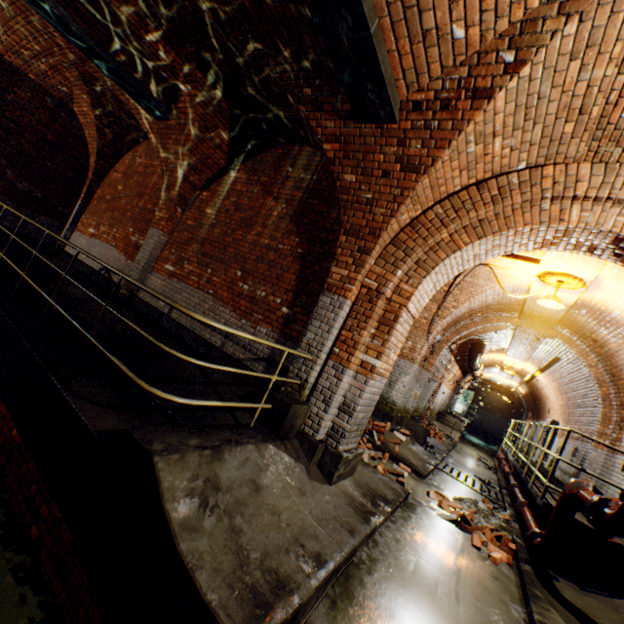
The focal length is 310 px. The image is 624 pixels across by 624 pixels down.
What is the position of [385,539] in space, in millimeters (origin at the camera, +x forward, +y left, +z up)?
(3666, -865, -2675)

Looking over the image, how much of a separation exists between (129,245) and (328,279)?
600 centimetres

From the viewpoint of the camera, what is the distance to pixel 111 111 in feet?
26.9

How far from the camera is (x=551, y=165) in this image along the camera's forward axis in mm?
3670

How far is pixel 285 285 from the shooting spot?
205 inches

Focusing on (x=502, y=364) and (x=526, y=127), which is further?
(x=502, y=364)

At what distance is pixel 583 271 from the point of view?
17.4ft

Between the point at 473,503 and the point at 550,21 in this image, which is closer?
the point at 550,21

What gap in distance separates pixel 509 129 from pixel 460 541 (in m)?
5.47

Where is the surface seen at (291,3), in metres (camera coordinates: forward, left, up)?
(3.15, 0.21, 3.12)

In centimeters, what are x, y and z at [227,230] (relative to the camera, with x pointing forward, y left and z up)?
(627, 170, 164)

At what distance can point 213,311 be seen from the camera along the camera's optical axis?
5816 millimetres

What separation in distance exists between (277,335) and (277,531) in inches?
109

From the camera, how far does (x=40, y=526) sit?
2844 mm

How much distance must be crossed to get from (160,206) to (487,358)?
16.3 meters

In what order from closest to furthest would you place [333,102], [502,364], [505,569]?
[333,102] < [505,569] < [502,364]

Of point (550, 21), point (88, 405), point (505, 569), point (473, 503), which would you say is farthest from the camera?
point (473, 503)

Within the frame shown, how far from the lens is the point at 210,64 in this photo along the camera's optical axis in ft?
16.1

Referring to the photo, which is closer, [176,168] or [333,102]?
[333,102]

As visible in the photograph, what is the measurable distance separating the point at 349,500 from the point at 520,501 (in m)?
4.80

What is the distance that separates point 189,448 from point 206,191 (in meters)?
5.95

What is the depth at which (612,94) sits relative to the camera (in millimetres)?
2863

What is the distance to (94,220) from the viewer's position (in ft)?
30.2
